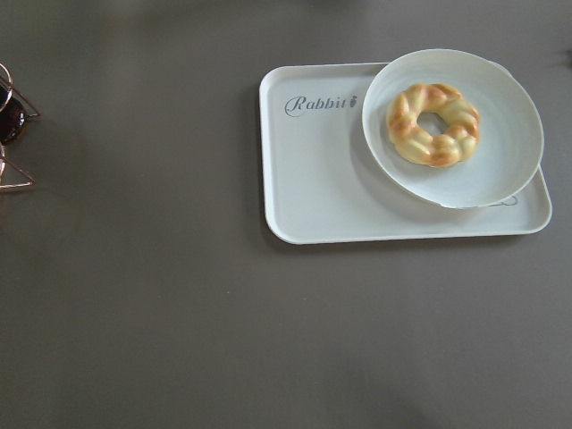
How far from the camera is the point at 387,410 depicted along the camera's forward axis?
0.385 metres

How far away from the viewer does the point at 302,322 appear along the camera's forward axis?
0.412 metres

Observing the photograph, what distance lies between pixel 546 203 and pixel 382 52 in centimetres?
26.1

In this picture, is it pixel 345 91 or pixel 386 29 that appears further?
pixel 386 29

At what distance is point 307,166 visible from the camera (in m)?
0.468

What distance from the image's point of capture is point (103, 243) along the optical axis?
439 mm

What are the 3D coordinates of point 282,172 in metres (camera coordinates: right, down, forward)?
(-0.004, -0.049, 0.465)

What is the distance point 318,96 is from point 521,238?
27.6 cm

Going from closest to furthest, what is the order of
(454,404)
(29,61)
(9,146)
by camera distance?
(454,404), (9,146), (29,61)

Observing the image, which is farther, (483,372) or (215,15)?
(215,15)

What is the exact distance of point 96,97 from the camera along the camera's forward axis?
0.499m

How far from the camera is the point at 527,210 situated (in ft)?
1.479

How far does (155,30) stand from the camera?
0.533 meters

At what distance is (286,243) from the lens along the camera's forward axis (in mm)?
439

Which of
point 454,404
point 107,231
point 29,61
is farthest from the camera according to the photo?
point 29,61

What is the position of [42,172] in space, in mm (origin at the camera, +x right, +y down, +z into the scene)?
(-273, -49, 465)

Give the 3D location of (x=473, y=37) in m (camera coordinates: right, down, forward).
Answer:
(0.240, -0.231, 0.532)

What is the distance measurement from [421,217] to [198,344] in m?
0.265

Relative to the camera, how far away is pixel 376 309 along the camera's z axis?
16.40 inches

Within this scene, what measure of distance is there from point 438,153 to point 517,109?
121mm

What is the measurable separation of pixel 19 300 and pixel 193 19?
1.286 ft

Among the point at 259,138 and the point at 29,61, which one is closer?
the point at 259,138

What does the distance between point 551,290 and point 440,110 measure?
0.225 m
